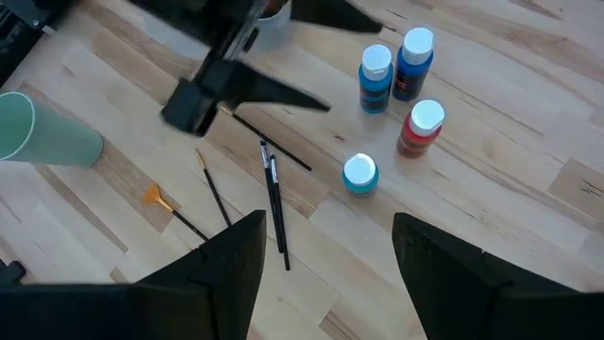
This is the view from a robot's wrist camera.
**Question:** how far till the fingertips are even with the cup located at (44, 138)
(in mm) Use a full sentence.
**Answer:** The forward distance from the fingertips along the approach axis to the cup located at (44, 138) is 252 millimetres.

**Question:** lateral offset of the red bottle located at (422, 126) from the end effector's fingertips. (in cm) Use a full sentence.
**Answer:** The side offset from the fingertips to the red bottle located at (422, 126) works out to 9.1 centimetres to the right.

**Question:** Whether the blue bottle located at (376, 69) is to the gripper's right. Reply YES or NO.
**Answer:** YES

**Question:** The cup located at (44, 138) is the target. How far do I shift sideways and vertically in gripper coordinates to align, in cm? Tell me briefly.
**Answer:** You'd move 31.7 centimetres to the left and 3.4 centimetres down.

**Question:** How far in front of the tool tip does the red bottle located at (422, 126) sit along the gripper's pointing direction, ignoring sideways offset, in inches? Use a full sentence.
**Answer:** Ignoring sideways offset, the red bottle located at (422, 126) is ahead of the fingertips along the gripper's pointing direction by 6.3 inches.

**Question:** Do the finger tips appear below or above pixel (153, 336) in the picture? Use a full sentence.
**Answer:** The finger tips appear above pixel (153, 336) in the picture.

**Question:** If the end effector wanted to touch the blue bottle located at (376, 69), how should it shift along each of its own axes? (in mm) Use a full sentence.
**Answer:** Go 55 millimetres to the right, 45 millimetres up and 197 millimetres forward.

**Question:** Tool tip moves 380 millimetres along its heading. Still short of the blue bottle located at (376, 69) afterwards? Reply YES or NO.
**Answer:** NO

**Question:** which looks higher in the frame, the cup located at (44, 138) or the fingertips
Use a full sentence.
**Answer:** The cup located at (44, 138) is higher in the frame.

